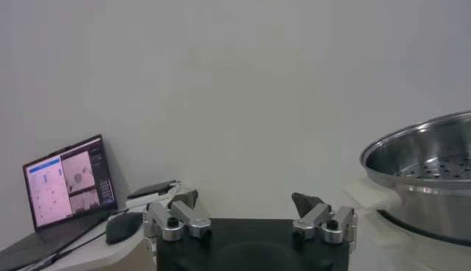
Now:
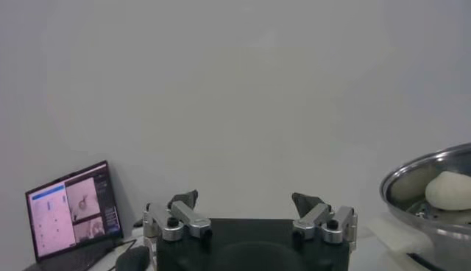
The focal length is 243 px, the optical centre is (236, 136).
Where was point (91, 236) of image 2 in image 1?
[87, 207]
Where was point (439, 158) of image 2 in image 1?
[422, 129]
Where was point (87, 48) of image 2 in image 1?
[79, 21]
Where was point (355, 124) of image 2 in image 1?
[346, 99]
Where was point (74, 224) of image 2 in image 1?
[70, 196]
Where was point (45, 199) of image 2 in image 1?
[42, 172]
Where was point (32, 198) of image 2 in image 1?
[29, 171]
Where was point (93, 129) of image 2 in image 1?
[87, 103]
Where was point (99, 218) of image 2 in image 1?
[94, 190]
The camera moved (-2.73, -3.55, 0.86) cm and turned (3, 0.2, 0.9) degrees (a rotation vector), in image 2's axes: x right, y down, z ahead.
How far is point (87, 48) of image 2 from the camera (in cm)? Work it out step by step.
Same point in image 1: (79, 21)
Lens distortion: small
With the camera's turn undone = (79, 21) rotated by (-3, -0.2, -0.9) degrees = (80, 38)
Disparity in y = 38 - 48 = -10 px
Pixels from centre = 38 - 136 = -98 px
Depth = (focal length · move down - pixels from centre · move ahead) / disparity = (243 · (-3.55) - (-98) · 0.86) / (-10) = (-862.65 - (-84.28)) / (-10) = -778.37 / (-10) = 77.8 cm
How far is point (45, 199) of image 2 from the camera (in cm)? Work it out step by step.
Same point in image 1: (42, 172)
Lens distortion: small
With the camera's turn undone = (42, 172) rotated by (-3, -0.2, -0.9) degrees = (39, 188)
Disparity in y = 188 - 199 = -11 px
Pixels from centre = 188 - 136 = 52 px
Depth = (focal length · move down - pixels from centre · move ahead) / disparity = (243 · (-3.55) - 52 · 0.86) / (-11) = (-862.65 - 44.72) / (-11) = -907.37 / (-11) = 82.5 cm
